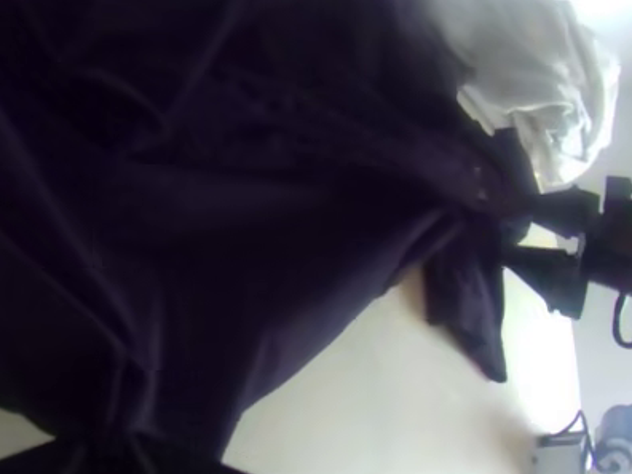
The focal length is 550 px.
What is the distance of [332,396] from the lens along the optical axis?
279 millimetres

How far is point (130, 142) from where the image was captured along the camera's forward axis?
0.705ft

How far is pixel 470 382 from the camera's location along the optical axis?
428mm

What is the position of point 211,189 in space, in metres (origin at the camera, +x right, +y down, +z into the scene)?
(-0.046, -0.021, 0.243)

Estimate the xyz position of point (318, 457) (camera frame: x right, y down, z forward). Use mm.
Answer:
(6, 107, 259)

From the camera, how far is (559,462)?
1.759 feet

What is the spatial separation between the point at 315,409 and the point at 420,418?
0.12 metres

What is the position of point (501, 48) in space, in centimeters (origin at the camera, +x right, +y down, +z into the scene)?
(21.7, -20.0, 55.5)

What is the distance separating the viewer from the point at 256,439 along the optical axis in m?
0.23

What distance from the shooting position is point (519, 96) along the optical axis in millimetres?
551

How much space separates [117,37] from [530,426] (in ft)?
1.80

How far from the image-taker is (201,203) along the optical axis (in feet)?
0.78

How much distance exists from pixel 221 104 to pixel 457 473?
1.013ft

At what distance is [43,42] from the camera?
0.19 meters

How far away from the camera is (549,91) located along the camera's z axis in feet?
1.78

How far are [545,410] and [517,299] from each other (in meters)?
0.15
